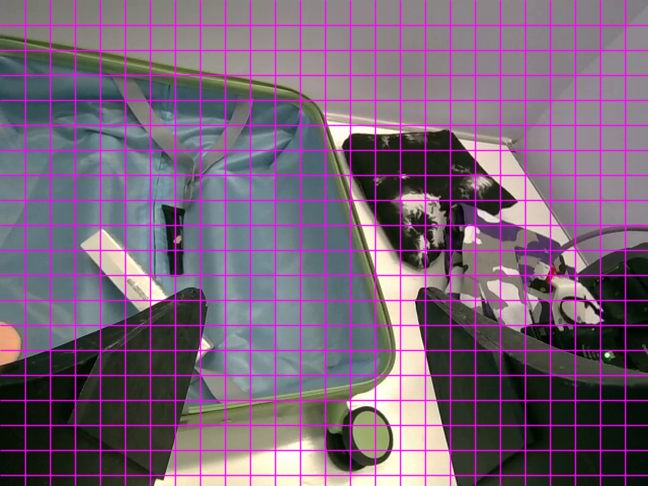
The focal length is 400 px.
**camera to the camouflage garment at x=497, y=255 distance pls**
approximately 24.5 in

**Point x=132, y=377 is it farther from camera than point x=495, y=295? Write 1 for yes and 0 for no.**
0

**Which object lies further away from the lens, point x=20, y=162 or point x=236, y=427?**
point x=20, y=162

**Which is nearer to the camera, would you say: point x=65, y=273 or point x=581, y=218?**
point x=65, y=273

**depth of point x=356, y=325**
approximately 16.8 in

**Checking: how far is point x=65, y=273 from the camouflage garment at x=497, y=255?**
approximately 23.0 in

